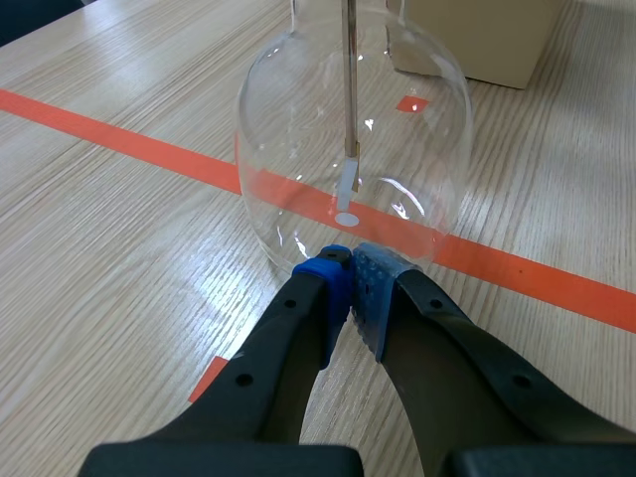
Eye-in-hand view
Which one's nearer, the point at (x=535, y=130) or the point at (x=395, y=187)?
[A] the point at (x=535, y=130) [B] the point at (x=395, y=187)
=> B
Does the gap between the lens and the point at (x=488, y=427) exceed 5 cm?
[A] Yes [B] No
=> A
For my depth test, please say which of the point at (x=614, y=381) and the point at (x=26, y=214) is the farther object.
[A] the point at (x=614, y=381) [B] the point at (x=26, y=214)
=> B
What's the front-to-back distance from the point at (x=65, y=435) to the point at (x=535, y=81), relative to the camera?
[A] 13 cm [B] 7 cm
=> A
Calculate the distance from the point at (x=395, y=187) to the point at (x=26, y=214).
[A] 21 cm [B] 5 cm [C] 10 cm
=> A
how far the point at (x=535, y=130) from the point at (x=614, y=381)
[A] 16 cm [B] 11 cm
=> A
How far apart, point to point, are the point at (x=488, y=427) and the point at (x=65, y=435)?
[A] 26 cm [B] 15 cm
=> B
